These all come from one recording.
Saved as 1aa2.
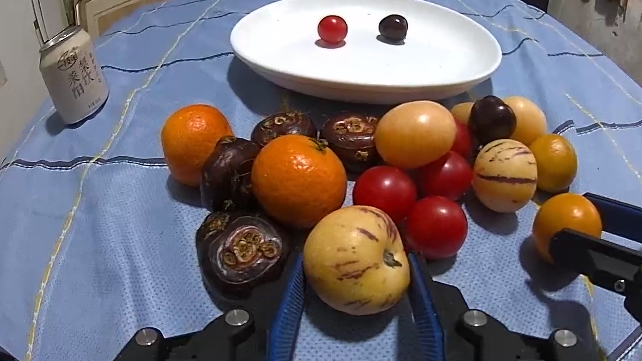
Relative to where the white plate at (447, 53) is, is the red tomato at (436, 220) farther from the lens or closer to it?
Closer
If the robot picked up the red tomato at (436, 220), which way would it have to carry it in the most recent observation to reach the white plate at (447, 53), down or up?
Up
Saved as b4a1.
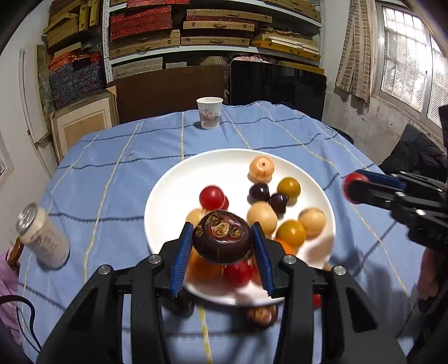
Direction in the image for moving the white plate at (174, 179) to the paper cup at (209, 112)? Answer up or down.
Up
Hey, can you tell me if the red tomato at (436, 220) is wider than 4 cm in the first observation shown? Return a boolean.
False
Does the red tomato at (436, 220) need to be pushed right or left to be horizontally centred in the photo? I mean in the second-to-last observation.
Left
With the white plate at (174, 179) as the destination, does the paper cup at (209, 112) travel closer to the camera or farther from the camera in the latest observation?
Closer
